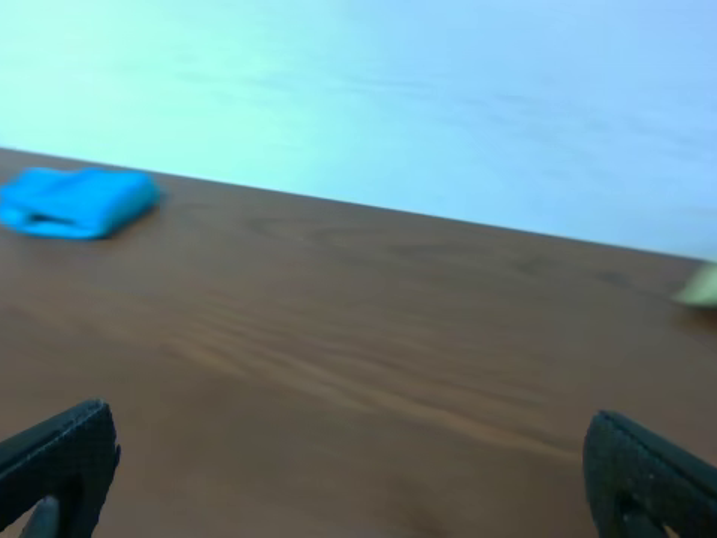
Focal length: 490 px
Prompt: Tell me the distance from the viewpoint to the spot at pixel (257, 30).
Response: about 25.2 inches

Prompt: So how far away from us is the spot at pixel (493, 411) in this picture?
Response: about 14.1 inches

Prompt: What distance separates the spot at pixel (523, 195) from the spot at pixel (336, 289)?
Response: about 11.6 inches

Prompt: From the camera, how far is the spot at pixel (514, 348)?
Response: about 16.5 inches

